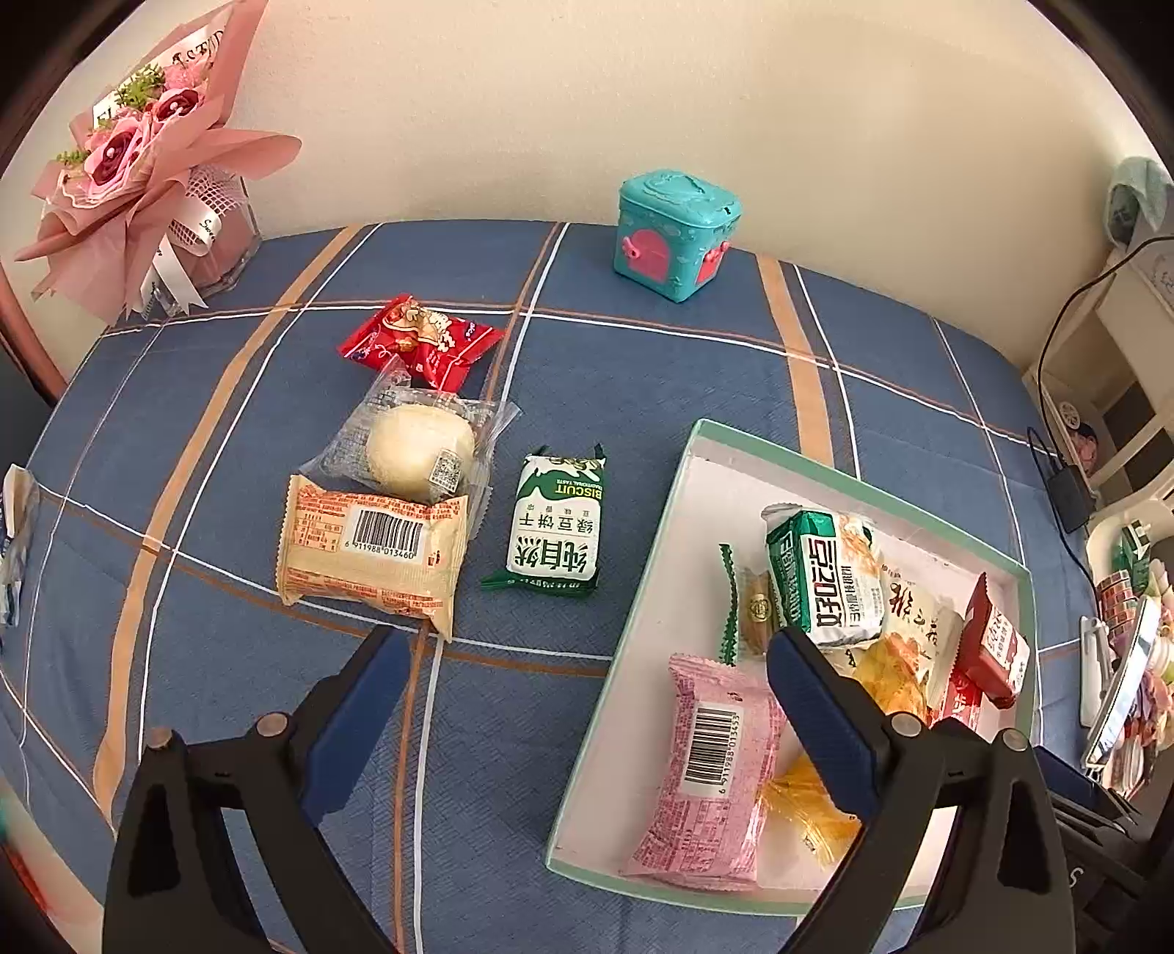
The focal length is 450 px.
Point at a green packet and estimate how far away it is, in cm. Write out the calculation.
Position in the image: (552, 555)
Edges: (538, 589), (549, 456)
Size in the image = √((549 - 538)² + (589 - 456)²) = 133 px
Physical size ≈ 6.5 cm
Depth = focal length · physical size / size in the image = 450 · 6.5 / 133 = 22.0 cm
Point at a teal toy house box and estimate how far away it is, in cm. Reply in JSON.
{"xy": [679, 220], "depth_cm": 26.2}
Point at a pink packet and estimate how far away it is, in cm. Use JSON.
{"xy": [703, 836], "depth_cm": 13.7}
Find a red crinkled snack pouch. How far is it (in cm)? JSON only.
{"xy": [438, 346], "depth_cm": 24.2}
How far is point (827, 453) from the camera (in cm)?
26.7
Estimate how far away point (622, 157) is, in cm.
34.4
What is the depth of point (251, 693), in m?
0.174
